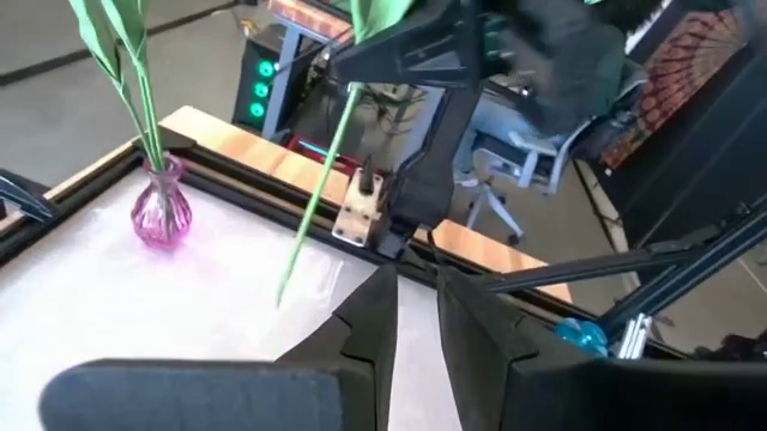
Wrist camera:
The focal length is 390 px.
Input: I need to line up with the vase seen at (161, 214). How far sideways? (Unit: cm)
Output: Left 25.5 cm
Input: Along the gripper's forward direction, how far do the fingertips have left to the vase seen at (161, 214)? (Unit: cm)
Output: 29.7 cm
